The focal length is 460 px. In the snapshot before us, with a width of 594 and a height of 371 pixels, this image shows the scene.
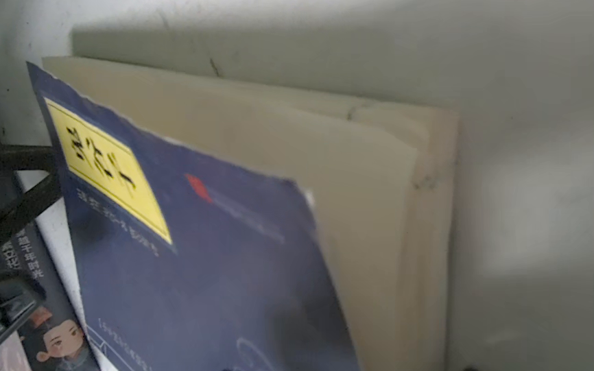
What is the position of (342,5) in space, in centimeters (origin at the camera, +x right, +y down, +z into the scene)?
(1.0, -3.5, 9.2)

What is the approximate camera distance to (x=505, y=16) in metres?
0.07

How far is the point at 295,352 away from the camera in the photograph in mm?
107

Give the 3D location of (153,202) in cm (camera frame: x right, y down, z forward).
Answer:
(-3.8, 0.4, 13.3)

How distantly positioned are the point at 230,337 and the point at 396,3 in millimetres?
88

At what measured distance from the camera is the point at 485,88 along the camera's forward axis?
78mm

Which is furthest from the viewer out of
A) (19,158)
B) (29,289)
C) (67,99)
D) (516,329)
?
(19,158)

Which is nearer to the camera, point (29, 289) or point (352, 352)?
point (352, 352)

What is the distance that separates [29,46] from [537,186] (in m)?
0.26

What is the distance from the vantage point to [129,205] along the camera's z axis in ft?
0.48

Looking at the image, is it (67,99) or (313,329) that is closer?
(313,329)

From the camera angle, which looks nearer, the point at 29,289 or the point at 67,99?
the point at 67,99

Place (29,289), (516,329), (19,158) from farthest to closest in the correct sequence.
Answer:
(19,158)
(29,289)
(516,329)

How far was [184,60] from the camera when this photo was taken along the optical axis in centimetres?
13.9

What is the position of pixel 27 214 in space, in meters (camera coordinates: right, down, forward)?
(-0.127, 0.011, 0.240)

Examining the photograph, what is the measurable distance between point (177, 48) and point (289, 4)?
0.05 meters

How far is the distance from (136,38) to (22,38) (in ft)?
0.45

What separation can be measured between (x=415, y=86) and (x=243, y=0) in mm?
51

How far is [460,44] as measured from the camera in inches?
3.07

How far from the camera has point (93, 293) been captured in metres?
0.21

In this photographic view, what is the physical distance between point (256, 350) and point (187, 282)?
2.9cm

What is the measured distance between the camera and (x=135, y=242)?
0.16 meters

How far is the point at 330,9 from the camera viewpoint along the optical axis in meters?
0.09
